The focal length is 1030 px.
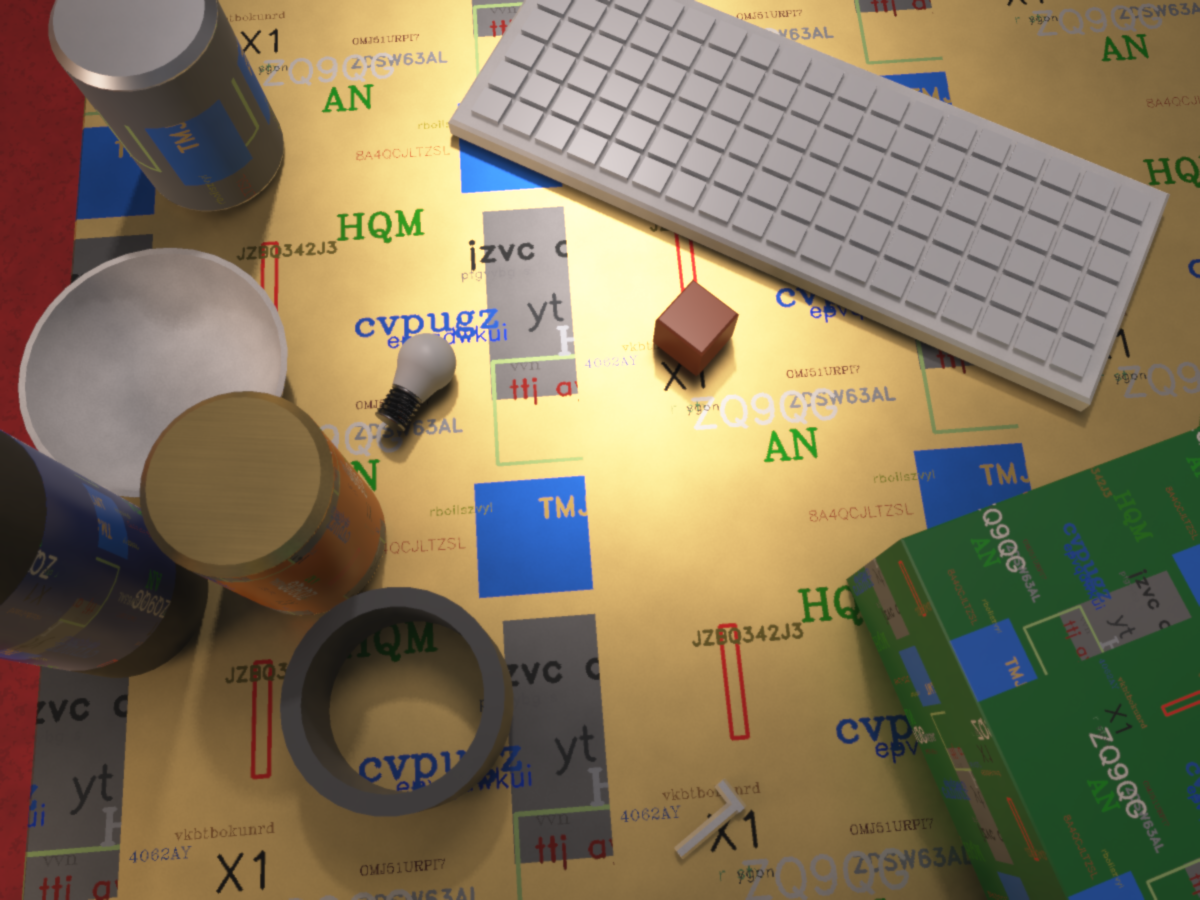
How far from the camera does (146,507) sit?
38.8cm

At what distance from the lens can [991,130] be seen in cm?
54.7

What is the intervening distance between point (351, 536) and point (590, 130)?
0.26m

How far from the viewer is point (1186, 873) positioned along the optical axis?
36.6cm

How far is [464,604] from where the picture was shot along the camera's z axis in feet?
1.60

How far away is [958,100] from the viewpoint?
56.8 centimetres

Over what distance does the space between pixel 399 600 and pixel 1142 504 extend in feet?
1.00

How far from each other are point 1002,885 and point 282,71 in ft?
1.77

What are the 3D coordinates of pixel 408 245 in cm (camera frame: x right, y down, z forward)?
(-10.1, -10.7, 54.2)

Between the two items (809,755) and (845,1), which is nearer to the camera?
(809,755)

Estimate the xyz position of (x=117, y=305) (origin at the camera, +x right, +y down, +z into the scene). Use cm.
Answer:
(-24.0, -7.2, 51.4)

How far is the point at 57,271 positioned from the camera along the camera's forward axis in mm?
1370

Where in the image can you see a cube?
(694, 327)

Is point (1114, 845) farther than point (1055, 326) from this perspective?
No

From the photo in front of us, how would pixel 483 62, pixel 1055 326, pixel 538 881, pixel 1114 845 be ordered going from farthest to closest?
1. pixel 483 62
2. pixel 1055 326
3. pixel 538 881
4. pixel 1114 845

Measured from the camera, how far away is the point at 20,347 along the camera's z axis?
1.34 m

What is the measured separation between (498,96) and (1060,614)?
0.37m

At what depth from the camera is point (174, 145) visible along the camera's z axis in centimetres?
48.6

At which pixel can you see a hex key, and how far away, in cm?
(714, 820), 45.4 cm
